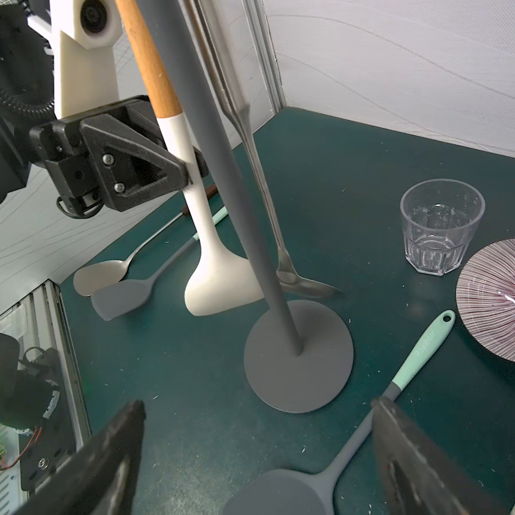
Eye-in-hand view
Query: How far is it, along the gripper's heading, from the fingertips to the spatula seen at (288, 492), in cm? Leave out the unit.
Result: 9.8
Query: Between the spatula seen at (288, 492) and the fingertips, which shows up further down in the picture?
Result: the spatula seen at (288, 492)
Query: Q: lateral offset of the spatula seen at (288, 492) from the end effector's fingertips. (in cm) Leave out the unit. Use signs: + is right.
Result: 3.3
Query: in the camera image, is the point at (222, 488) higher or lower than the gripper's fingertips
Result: lower
